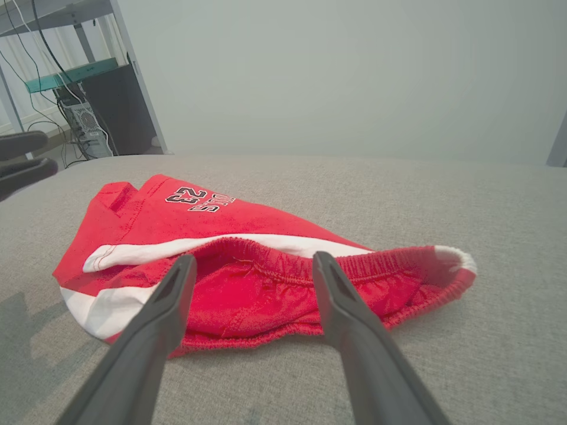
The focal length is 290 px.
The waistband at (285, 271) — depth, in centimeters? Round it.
19cm
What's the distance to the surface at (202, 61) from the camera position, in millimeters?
696mm
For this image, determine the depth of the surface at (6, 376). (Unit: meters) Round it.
0.18m
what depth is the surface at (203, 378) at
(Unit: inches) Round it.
7in
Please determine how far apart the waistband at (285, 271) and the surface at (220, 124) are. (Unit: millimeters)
679mm
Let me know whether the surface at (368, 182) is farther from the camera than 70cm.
No
